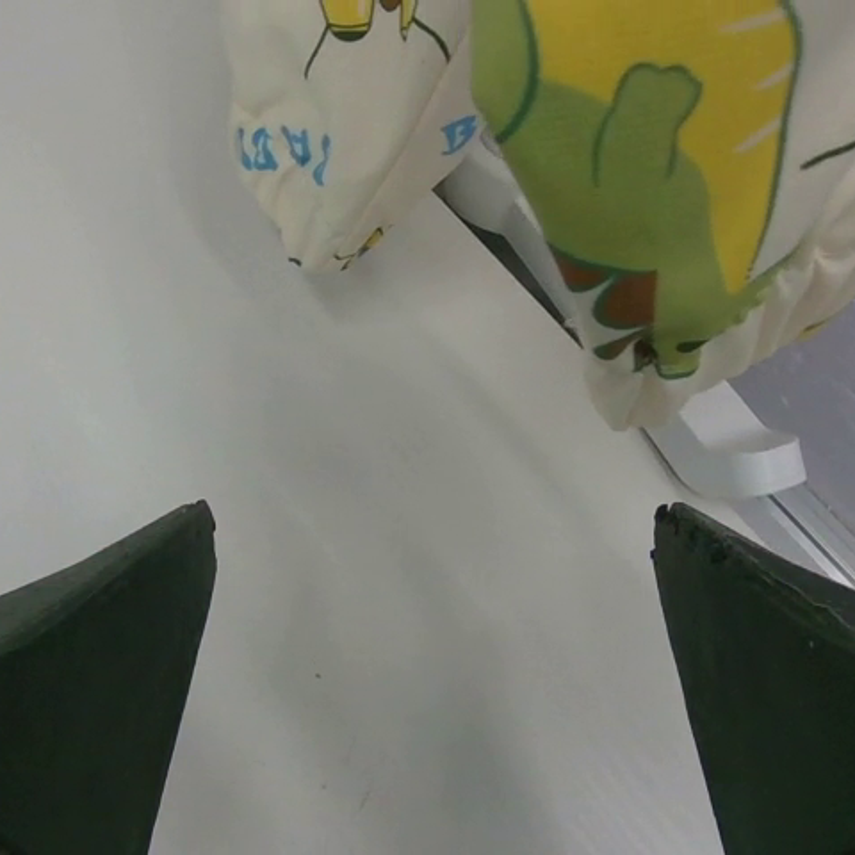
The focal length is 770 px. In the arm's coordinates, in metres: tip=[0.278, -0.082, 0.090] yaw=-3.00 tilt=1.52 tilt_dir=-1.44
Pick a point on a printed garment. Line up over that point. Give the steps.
Printed garment: pixel (745, 141)
Spot straight below the gripper: (431, 516)
Gap right in the image ≈ 0.015 m
Gap up in the image ≈ -0.004 m
Image right, in the arm's axes = (cos(yaw), sin(yaw)) = (cos(-3.00), sin(-3.00)) = (-0.990, -0.141)
Image up, in the arm's axes = (-sin(yaw), cos(yaw)) = (0.141, -0.990)
Move = gap right × image right + gap up × image up = 0.015 × (-0.990, -0.141) + (-0.004) × (0.141, -0.990) = (-0.015, 0.002) m
Goal = tip + move = (0.278, -0.082) + (-0.015, 0.002) = (0.263, -0.080) m
Length of the move = √((-0.015)² + 0.002²) = 0.015 m
Lined up to begin with (within 0.02 m)? 0.015 < 0.02, so yes
